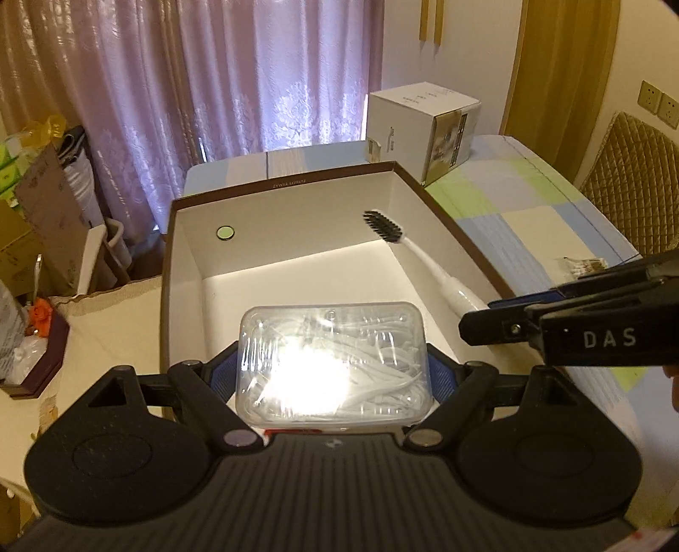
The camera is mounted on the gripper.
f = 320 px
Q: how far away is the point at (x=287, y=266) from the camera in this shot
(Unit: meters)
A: ~0.378 m.
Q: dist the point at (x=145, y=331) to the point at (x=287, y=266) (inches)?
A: ~18.6 in.
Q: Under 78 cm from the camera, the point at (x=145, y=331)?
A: Yep.
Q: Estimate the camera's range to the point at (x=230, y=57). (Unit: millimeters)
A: ~1026 mm.
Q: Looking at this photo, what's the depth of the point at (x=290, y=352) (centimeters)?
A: ~12.9 cm.
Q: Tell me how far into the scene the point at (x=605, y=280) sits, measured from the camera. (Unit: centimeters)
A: ~13.0 cm.
